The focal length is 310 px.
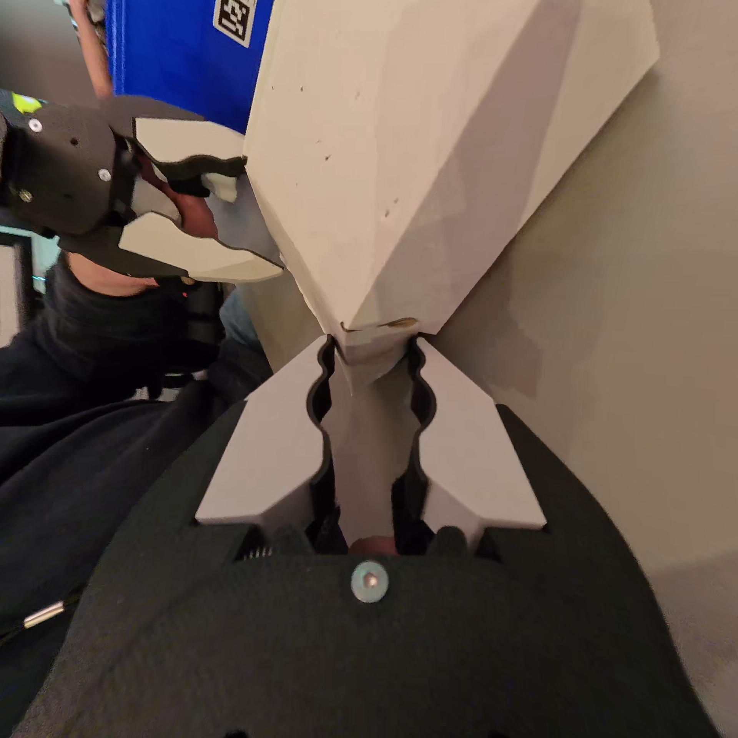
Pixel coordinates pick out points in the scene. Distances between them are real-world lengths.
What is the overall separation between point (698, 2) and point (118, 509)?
33.8 cm

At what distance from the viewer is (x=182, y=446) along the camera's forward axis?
256 millimetres

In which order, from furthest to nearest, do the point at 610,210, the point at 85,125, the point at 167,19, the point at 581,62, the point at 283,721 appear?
the point at 167,19 > the point at 85,125 > the point at 610,210 > the point at 581,62 > the point at 283,721

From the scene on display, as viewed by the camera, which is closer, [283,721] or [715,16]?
[283,721]

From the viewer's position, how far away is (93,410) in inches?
11.04

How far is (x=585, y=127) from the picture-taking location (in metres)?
0.087

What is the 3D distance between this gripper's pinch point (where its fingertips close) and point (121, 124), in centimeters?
20.0

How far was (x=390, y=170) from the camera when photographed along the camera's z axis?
0.298ft

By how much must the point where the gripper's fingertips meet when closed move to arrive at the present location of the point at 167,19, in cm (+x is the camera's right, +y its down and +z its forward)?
(-15.8, -25.9, 9.0)

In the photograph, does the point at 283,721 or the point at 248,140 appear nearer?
the point at 283,721

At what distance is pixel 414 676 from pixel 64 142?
281 mm

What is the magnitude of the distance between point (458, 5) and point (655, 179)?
7.0 centimetres

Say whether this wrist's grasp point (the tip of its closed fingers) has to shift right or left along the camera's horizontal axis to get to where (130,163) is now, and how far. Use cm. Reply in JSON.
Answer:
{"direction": "left", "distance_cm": 14.5}

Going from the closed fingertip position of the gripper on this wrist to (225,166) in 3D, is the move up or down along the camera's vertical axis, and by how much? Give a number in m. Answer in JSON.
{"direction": "up", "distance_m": 0.114}

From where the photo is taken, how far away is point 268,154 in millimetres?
153

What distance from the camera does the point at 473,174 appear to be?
0.275ft

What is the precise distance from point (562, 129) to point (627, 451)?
9.4 cm

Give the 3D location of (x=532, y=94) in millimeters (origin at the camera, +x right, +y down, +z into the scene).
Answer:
(39, -65, 73)

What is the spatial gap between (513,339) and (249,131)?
183 millimetres

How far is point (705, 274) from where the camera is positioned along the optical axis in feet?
0.266

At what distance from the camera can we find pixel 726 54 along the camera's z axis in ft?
0.255

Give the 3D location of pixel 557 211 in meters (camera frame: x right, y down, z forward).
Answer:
(0.065, -0.054, 0.107)

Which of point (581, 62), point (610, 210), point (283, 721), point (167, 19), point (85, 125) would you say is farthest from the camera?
point (167, 19)

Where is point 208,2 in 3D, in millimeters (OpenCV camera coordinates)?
(-129, -293, 248)

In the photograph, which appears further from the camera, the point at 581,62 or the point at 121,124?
the point at 121,124

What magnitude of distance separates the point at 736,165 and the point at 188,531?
0.152m

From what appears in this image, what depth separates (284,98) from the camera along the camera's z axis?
0.137m
